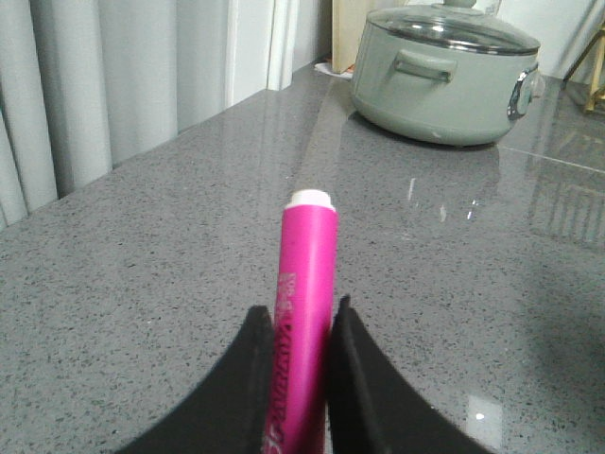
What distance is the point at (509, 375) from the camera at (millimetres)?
Around 309 millimetres
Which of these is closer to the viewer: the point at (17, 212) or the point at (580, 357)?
The point at (580, 357)
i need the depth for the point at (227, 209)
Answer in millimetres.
Around 436 millimetres
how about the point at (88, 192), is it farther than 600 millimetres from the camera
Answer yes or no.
No
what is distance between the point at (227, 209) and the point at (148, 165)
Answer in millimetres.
Around 116 millimetres
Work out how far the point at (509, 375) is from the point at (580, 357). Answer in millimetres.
Around 66 millimetres
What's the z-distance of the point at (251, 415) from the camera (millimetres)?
Around 70 millimetres
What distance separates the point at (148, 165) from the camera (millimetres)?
Around 491 millimetres
